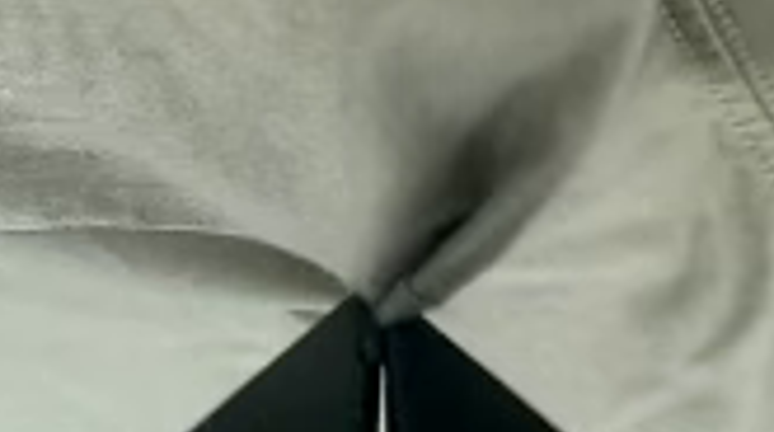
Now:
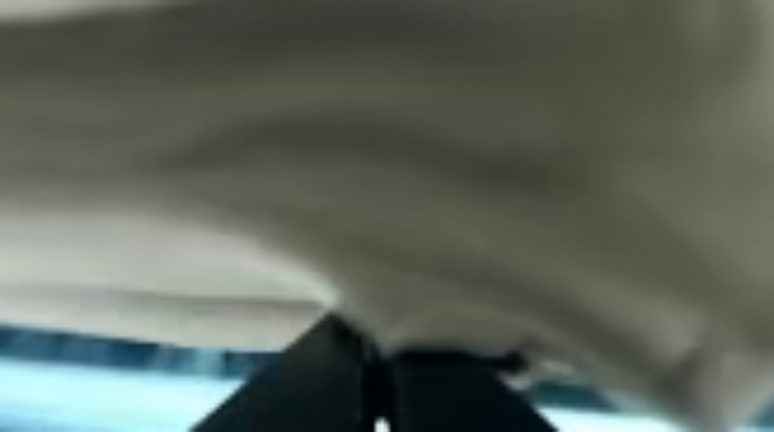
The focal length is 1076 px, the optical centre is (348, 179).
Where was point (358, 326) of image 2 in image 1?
on the gripper
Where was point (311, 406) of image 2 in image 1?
on the gripper
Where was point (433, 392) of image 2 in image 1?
on the gripper
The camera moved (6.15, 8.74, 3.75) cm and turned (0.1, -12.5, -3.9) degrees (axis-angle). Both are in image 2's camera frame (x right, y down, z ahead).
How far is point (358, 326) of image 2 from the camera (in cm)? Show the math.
In image 1: it moves with the camera, so can't triangulate
Depth by eye ≈ 17.7 cm
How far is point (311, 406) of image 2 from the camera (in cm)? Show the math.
In image 1: it moves with the camera, so can't triangulate
Depth by eye ≈ 14.3 cm
